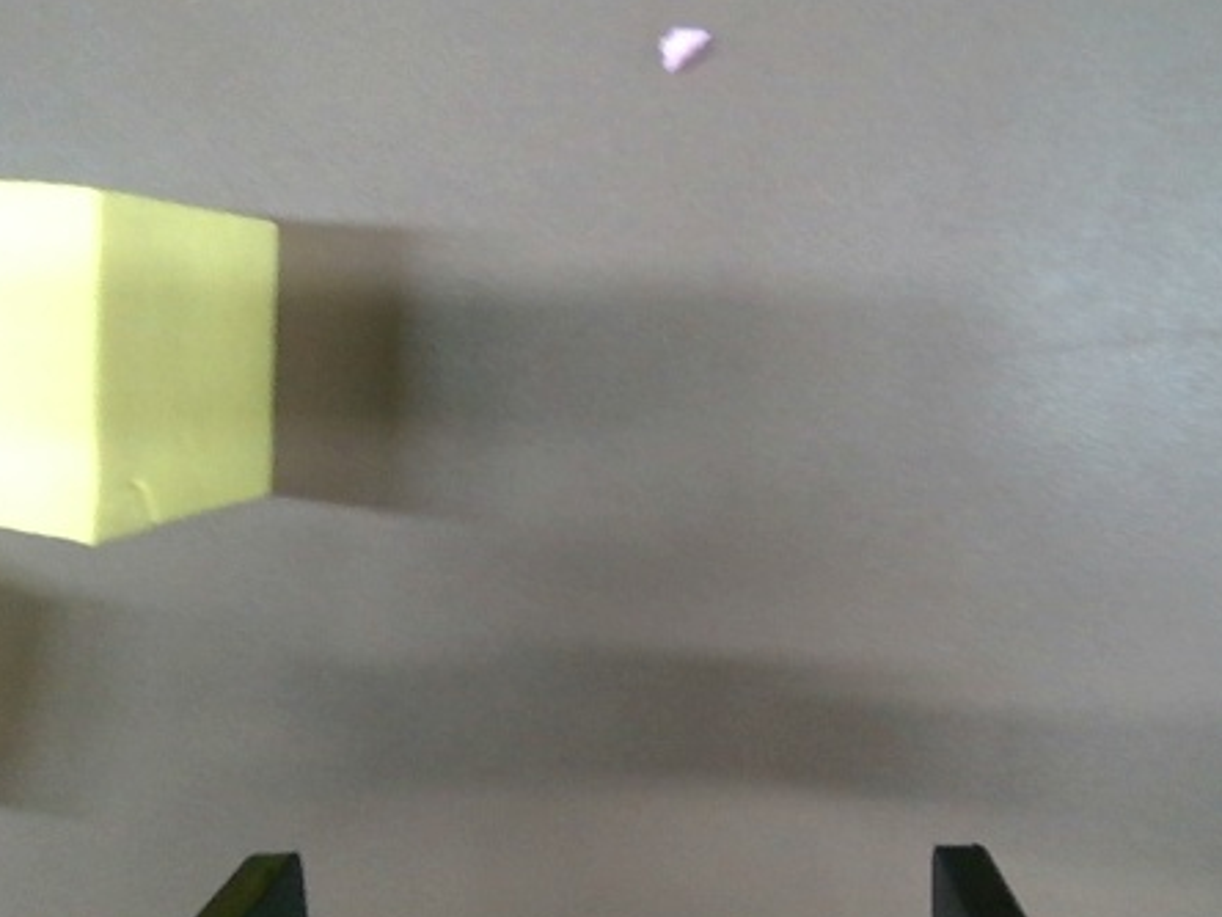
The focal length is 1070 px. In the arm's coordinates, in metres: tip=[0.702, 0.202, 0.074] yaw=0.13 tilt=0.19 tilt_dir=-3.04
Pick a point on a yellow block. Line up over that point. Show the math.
Yellow block: pixel (45, 359)
Where the gripper would land: (704, 703)
Gap right in the image: about -0.109 m
Gap up in the image: about 0.080 m
Image right, in the arm's axes = (cos(yaw), sin(yaw)) = (cos(0.13), sin(0.13)) = (0.992, 0.130)
Image up, in the arm's axes = (-sin(yaw), cos(yaw)) = (-0.130, 0.992)
Move = gap right * image right + gap up * image up = -0.109 * (0.992, 0.130) + 0.080 * (-0.130, 0.992) = (-0.119, 0.065) m
New position = tip + move = (0.702, 0.202) + (-0.119, 0.065) = (0.583, 0.267) m
Length of the move = sqrt((-0.119)^2 + 0.065^2) = 0.136 m
Lined up before the move (within 0.02 m)? 0.136 >= 0.02, so no
